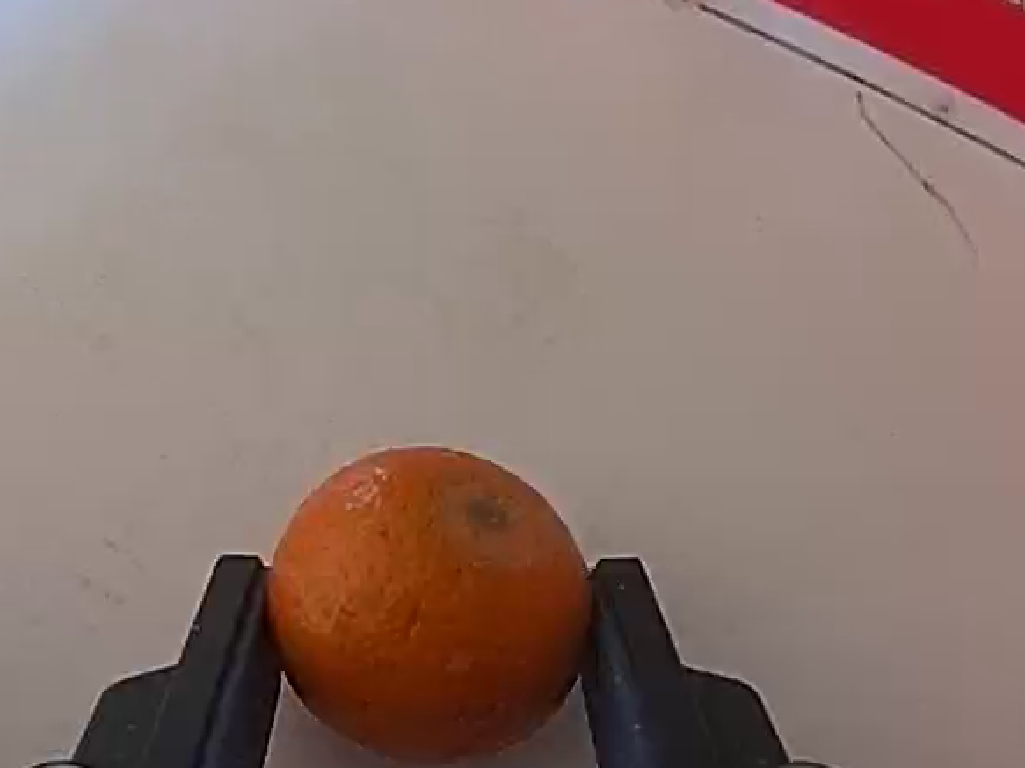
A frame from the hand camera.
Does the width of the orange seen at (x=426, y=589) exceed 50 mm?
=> no
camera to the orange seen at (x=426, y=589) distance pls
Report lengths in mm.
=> 100 mm
